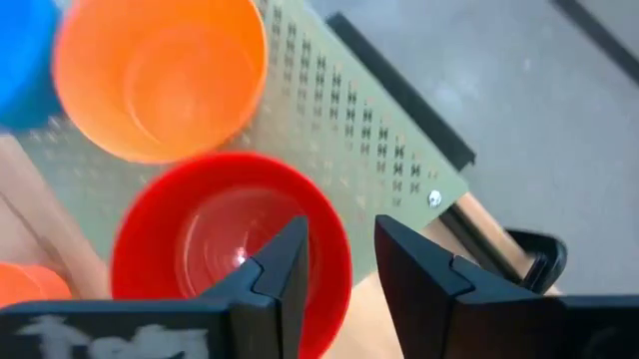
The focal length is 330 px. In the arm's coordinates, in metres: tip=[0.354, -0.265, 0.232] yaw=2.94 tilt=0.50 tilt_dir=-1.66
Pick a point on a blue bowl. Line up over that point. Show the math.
Blue bowl: pixel (30, 16)
Where the gripper would land: (345, 230)
Error right in the picture ≈ -0.173 m
Error up in the picture ≈ 0.116 m
Picture right, in the arm's axes = (cos(yaw), sin(yaw)) = (cos(2.94), sin(2.94)) = (-0.980, 0.200)
Picture up, in the arm's axes = (-sin(yaw), cos(yaw)) = (-0.200, -0.980)
Move = error right × picture right + error up × picture up = -0.173 × (-0.980, 0.200) + 0.116 × (-0.200, -0.980) = (0.146, -0.148) m
Target = tip + move = (0.354, -0.265) + (0.146, -0.148) = (0.500, -0.413) m
Distance to move = √(0.146² + (-0.148)²) = 0.208 m
Lined up before the move (within 0.02 m)? 0.208 ≥ 0.02, so no
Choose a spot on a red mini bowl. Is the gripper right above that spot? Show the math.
Red mini bowl: pixel (216, 207)
Where the gripper would land: (345, 230)
Error right in the picture ≈ -0.079 m
Error up in the picture ≈ 0.013 m
Picture right, in the arm's axes = (cos(yaw), sin(yaw)) = (cos(2.94), sin(2.94)) = (-0.980, 0.200)
Picture up, in the arm's axes = (-sin(yaw), cos(yaw)) = (-0.200, -0.980)
Move = error right × picture right + error up × picture up = -0.079 × (-0.980, 0.200) + 0.013 × (-0.200, -0.980) = (0.075, -0.029) m
Target = tip + move = (0.354, -0.265) + (0.075, -0.029) = (0.429, -0.294) m
Distance to move = √(0.075² + (-0.029)²) = 0.080 m
Lined up (within 0.02 m)? 0.080 ≥ 0.02, so no
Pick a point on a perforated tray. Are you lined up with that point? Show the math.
Perforated tray: pixel (331, 125)
Where the gripper would land: (345, 230)
Error right in the picture ≈ -0.007 m
Error up in the picture ≈ 0.070 m
Picture right, in the arm's axes = (cos(yaw), sin(yaw)) = (cos(2.94), sin(2.94)) = (-0.980, 0.200)
Picture up, in the arm's axes = (-sin(yaw), cos(yaw)) = (-0.200, -0.980)
Move = error right × picture right + error up × picture up = -0.007 × (-0.980, 0.200) + 0.070 × (-0.200, -0.980) = (-0.007, -0.070) m
Target = tip + move = (0.354, -0.265) + (-0.007, -0.070) = (0.347, -0.335) m
Distance to move = √((-0.007)² + (-0.070)²) = 0.070 m
Lined up (within 0.02 m)? 0.070 ≥ 0.02, so no
